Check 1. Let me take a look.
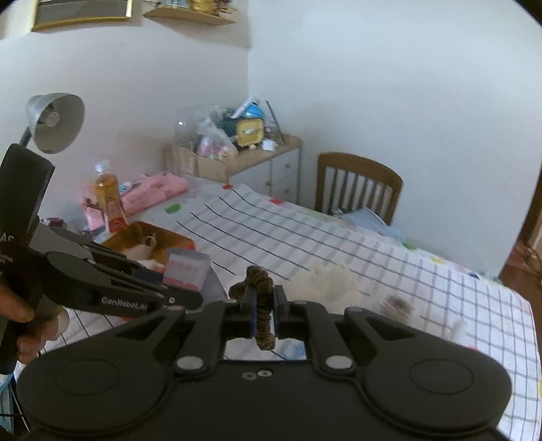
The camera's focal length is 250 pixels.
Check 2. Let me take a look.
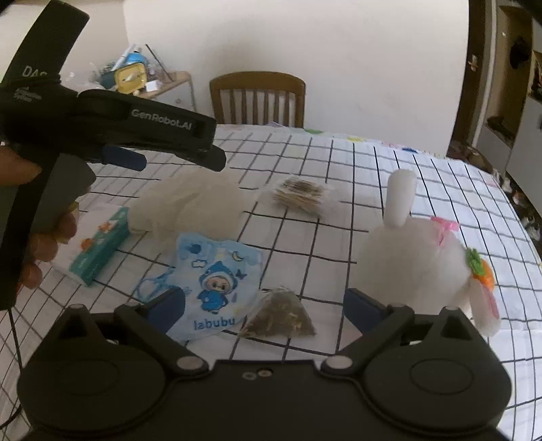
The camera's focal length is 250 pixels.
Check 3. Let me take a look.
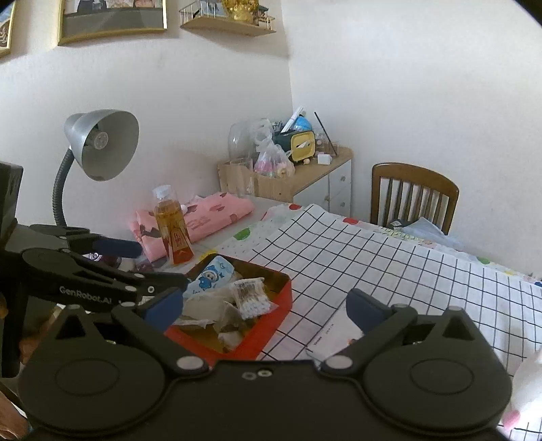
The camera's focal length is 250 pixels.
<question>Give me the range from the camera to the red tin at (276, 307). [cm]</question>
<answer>35.1</answer>
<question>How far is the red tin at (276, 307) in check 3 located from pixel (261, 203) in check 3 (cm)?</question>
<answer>52.7</answer>
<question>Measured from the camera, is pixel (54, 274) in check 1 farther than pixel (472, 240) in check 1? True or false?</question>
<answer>False</answer>
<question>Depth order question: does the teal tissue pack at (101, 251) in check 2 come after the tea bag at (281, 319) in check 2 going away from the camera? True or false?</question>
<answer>True</answer>
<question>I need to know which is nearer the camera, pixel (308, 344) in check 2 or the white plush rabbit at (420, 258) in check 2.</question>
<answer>white plush rabbit at (420, 258) in check 2</answer>
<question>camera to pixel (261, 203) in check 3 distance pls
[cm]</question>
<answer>83.6</answer>
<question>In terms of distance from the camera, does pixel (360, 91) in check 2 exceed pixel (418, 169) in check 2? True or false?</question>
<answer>True</answer>
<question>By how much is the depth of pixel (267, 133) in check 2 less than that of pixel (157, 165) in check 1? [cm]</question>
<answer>52.0</answer>
